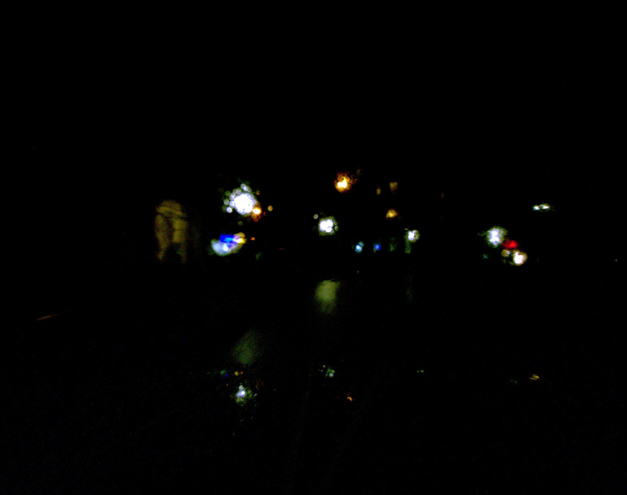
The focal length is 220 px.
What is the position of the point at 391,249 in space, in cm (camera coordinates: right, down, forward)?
(1282, -6, 3671)

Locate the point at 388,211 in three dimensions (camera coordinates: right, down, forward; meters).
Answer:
(10.22, -5.26, 30.43)

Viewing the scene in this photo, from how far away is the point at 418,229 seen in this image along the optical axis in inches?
1257

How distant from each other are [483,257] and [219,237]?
40.3 m

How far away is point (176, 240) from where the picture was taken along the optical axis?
39.3ft

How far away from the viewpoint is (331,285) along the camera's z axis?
10.3 m

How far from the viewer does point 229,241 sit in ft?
84.2

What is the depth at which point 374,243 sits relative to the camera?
29.2m

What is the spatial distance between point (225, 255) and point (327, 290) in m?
19.6

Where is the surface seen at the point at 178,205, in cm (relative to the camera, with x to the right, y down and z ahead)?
(-583, -190, 945)

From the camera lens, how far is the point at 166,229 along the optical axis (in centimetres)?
1427

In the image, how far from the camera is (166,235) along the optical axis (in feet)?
47.0

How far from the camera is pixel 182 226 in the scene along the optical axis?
33.2 ft

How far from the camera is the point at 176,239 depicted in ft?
39.3
